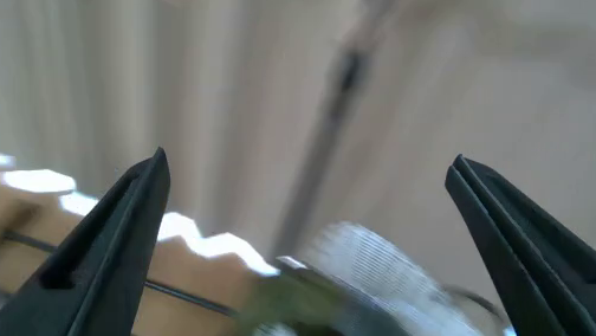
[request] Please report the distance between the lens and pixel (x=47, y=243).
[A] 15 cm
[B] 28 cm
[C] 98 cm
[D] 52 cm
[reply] C
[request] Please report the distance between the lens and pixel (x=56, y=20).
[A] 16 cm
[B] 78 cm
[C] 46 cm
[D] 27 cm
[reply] B
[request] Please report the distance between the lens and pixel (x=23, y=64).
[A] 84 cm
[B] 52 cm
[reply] A
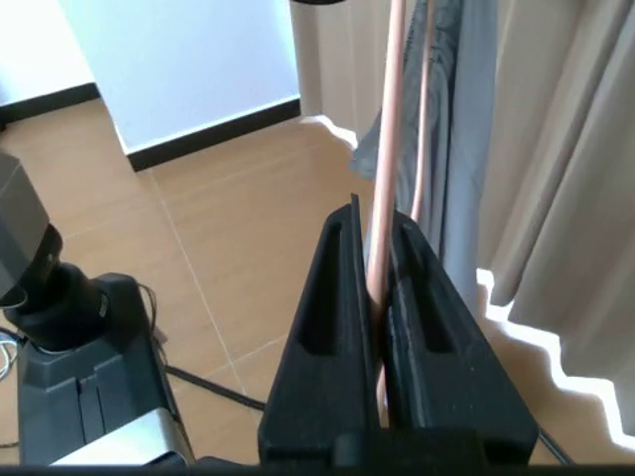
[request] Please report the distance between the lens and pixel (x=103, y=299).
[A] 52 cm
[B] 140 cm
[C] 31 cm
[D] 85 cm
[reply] A
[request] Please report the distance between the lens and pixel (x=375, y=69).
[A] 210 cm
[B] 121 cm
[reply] B
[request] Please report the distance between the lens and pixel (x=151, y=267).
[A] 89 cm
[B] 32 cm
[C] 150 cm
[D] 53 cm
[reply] C
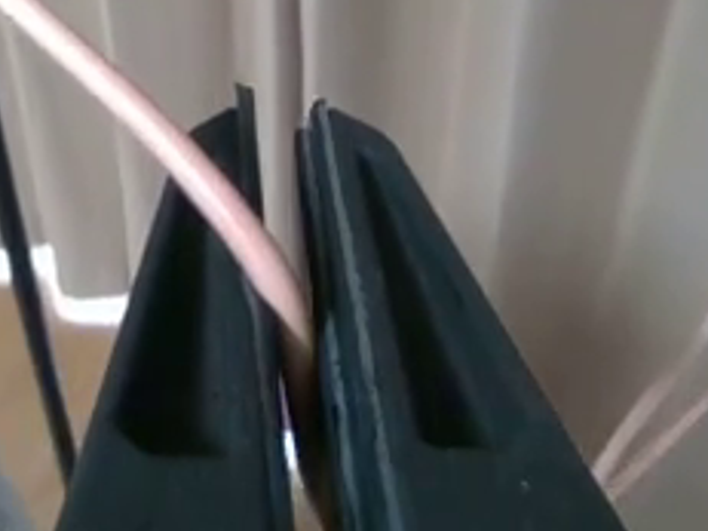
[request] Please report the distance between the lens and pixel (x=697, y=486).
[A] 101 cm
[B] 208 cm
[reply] A
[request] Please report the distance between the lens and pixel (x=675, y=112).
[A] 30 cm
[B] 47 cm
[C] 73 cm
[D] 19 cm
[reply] C
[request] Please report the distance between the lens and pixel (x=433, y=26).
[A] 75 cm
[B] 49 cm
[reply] A
